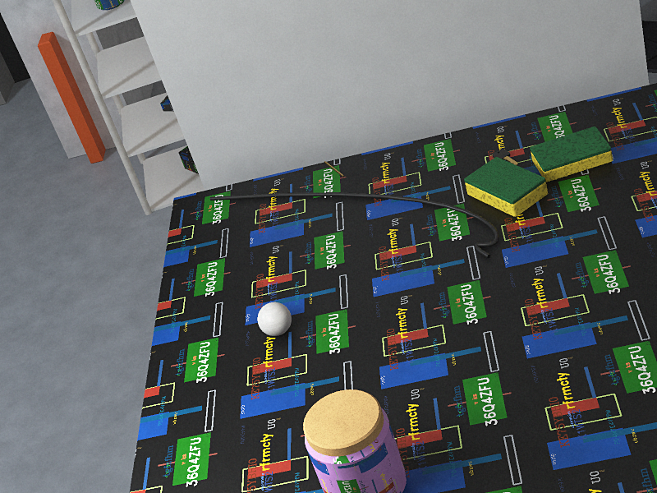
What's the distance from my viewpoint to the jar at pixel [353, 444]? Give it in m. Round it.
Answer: roughly 1.2 metres
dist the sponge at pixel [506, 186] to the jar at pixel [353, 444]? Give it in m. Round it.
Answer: roughly 0.5 metres
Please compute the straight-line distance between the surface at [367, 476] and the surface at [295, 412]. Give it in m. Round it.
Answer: roughly 0.2 metres
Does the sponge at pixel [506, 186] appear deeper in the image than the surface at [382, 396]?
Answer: yep
